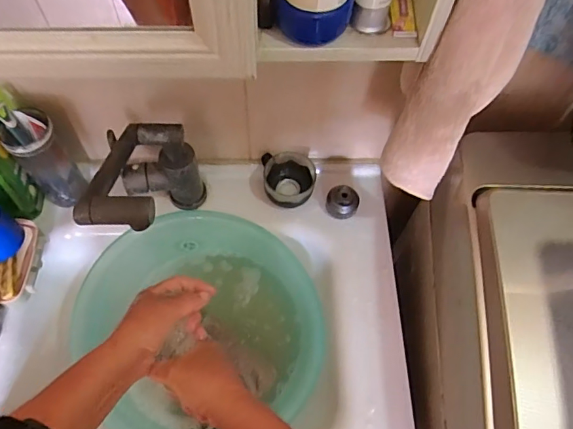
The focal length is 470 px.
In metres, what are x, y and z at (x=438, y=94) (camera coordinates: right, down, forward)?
(0.141, -0.112, 0.444)

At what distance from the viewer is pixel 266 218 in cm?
78.5

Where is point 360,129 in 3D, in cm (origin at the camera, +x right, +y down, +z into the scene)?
(10.7, -12.4, 68.6)

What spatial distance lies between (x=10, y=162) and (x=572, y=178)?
2.288ft

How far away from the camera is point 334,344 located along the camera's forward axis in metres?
0.642

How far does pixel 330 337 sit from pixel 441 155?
286mm

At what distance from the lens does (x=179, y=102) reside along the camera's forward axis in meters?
0.630

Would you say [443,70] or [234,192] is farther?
[234,192]

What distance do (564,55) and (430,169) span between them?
0.631 ft

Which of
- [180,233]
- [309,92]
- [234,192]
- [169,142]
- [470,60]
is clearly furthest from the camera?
[234,192]

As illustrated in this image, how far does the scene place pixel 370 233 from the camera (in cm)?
70.9

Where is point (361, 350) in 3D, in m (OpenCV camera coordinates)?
(0.100, 0.182, 0.637)

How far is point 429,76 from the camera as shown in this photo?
1.436 ft

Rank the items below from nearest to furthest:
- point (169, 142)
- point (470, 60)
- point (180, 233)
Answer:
point (470, 60), point (169, 142), point (180, 233)

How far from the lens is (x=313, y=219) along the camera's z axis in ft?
2.410

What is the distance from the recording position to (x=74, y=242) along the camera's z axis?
710 mm

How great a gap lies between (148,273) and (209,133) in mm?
231

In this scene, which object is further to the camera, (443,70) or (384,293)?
(384,293)

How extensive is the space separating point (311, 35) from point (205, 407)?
35.3cm

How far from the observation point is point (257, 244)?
0.728m

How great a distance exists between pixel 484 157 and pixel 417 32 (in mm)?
304

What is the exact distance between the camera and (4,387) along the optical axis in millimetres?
600

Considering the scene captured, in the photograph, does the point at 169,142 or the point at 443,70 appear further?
the point at 169,142
